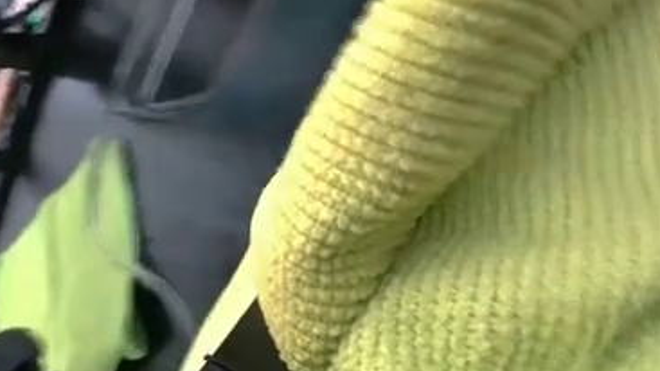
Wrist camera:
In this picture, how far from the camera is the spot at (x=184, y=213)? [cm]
37.1 centimeters
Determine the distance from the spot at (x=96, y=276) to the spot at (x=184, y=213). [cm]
12.1 centimeters
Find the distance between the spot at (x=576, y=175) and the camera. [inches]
3.1 inches
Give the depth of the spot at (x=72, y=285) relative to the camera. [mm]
464 millimeters
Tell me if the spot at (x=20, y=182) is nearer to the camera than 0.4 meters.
nope
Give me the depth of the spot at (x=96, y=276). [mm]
434 millimeters
